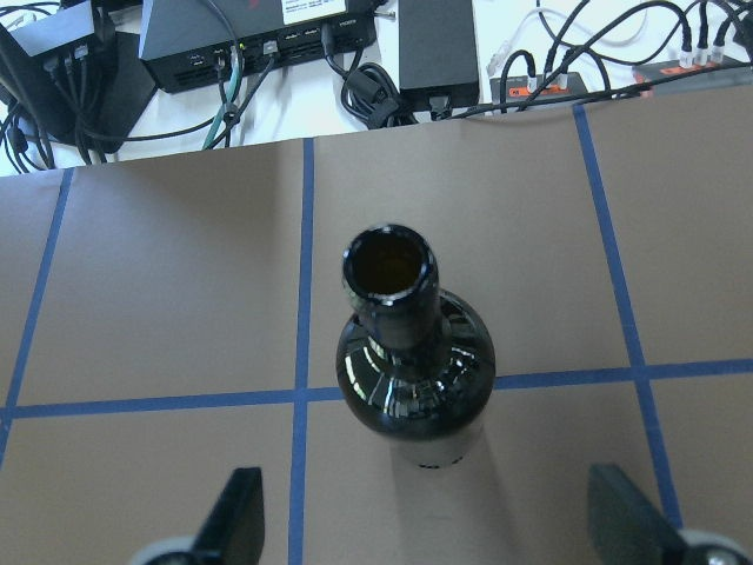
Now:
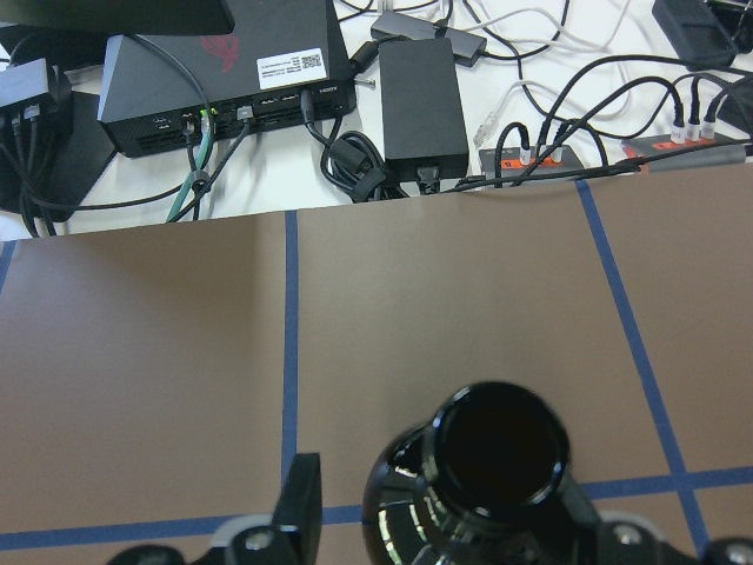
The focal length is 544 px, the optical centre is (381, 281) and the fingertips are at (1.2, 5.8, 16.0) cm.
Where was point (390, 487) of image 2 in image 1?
[353, 340]
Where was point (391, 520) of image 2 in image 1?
[354, 364]
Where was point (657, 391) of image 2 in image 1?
[626, 296]
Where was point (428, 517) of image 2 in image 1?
[375, 354]
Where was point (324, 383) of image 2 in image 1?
[333, 288]
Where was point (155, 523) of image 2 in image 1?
[194, 396]
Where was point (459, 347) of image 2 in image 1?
[453, 257]
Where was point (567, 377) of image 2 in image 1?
[548, 283]
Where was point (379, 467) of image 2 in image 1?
[347, 327]
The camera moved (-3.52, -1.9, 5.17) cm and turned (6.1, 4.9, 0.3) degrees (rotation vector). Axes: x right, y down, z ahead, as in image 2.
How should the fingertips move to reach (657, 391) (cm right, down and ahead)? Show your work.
Match in image 1: (626, 296)
Lens distortion: small
With the camera's turn undone = (626, 296) rotated by (-6.1, -4.9, -0.3) degrees = (574, 352)
Shift in x = 574 − 657 = -83 px
Pixels from centre = 574 − 381 = 193 px
Depth = (focal length × move right − pixels from centre × move ahead) ÷ shift = (544 × (-3.52) − 193 × 5.17) ÷ (-83) = (-1914.88 − 997.81) ÷ (-83) = -2912.69 ÷ (-83) = 35.1 cm
Right of the camera = (x − centre x) × depth ÷ focal length = (657 − 381) × 35.1 ÷ 544 = 17.8 cm
Down from the camera = (y − centre y) × depth ÷ focal length = (391 − 281) × 35.1 ÷ 544 = 7.1 cm
From the fingertips = (right, down, depth) − fingertips = (17.8, 7.1, 35.1) − (1.2, 5.8, 16.0) = (16.6, 1.3, 19.1) cm
Would closing now pinch that exact spot? no
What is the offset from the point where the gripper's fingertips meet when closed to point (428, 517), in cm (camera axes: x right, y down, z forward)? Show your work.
Match in image 1: (375, 354)
Lens distortion: small
With the camera's turn undone = (375, 354) rotated by (-6.1, -4.9, -0.3) degrees = (328, 415)
Shift in y = 415 − 517 = -102 px
Pixels from centre = 415 − 281 = 134 px
Depth = (focal length × move down − pixels from centre × move ahead) ÷ shift = (544 × (-1.9) − 134 × 5.17) ÷ (-102) = (-1033.6 − 692.78) ÷ (-102) = -1726.38 ÷ (-102) = 16.9 cm
Right of the camera = (x − centre x) × depth ÷ focal length = (428 − 381) × 16.9 ÷ 544 = 1.5 cm
Down from the camera = (y − centre y) × depth ÷ focal length = (517 − 281) × 16.9 ÷ 544 = 7.3 cm
From the fingertips = (right, down, depth) − fingertips = (1.5, 7.3, 16.9) − (1.2, 5.8, 16.0) = (0.3, 1.5, 0.9) cm
Would closing now pinch that exact spot? maybe
